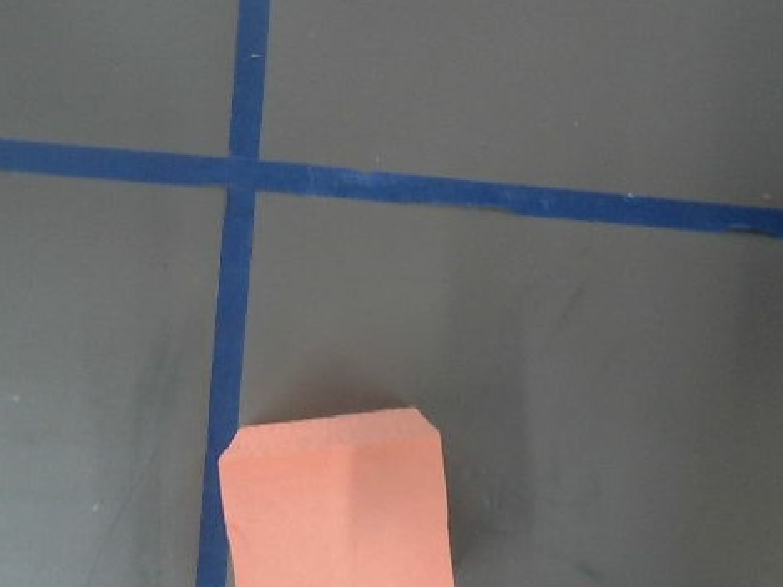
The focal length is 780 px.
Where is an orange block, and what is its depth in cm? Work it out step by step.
Pixel: (334, 501)
Edges: (233, 561), (447, 536)
Apparent span = √((447 - 233)² + (561 - 536)²) = 215 px
Actual span ≈ 5.8 cm
Depth = focal length · actual span / apparent span = 780 · 5.8 / 215 = 21.0 cm
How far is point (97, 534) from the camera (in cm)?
26.0
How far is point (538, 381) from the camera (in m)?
0.264
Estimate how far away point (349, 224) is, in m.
0.256
